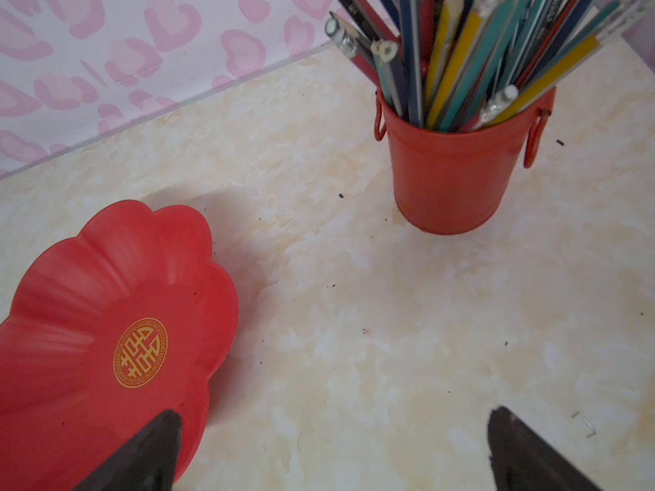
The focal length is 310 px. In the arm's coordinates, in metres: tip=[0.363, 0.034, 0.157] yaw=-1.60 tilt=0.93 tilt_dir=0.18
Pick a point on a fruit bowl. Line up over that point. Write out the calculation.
Fruit bowl: at (84, 268)
Spot straight below the gripper: (385, 413)
Error right in the image ≈ -0.284 m
Error up in the image ≈ 0.124 m
Image right, in the arm's axes = (cos(yaw), sin(yaw)) = (cos(-1.60), sin(-1.60)) = (-0.029, -1.000)
Image up, in the arm's axes = (-sin(yaw), cos(yaw)) = (1.000, -0.029)
Move = error right × image right + error up × image up = -0.284 × (-0.029, -1.000) + 0.124 × (1.000, -0.029) = (0.132, 0.280) m
Target = tip + move = (0.363, 0.034) + (0.132, 0.280) = (0.495, 0.314) m
Length of the move = √(0.132² + 0.280²) = 0.310 m
Lined up before the move (within 0.02 m)? 0.310 ≥ 0.02, so no
